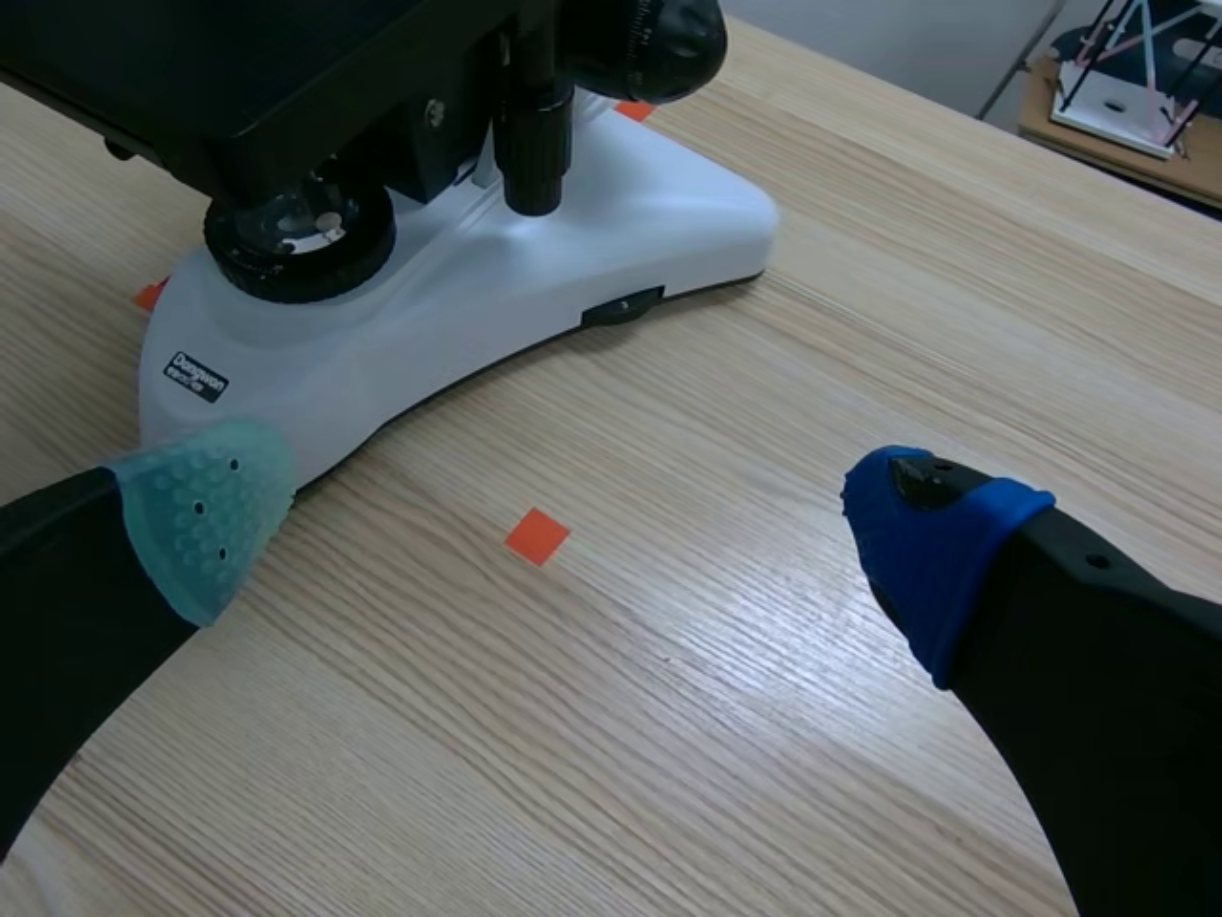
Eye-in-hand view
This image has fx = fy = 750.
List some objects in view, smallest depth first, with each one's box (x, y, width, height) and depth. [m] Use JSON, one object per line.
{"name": "orange square sticker", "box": [506, 508, 63, 57], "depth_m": 0.304}
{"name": "orange square sticker", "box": [617, 101, 38, 21], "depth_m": 0.439}
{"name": "white metal stand", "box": [1050, 61, 124, 98], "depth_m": 0.986}

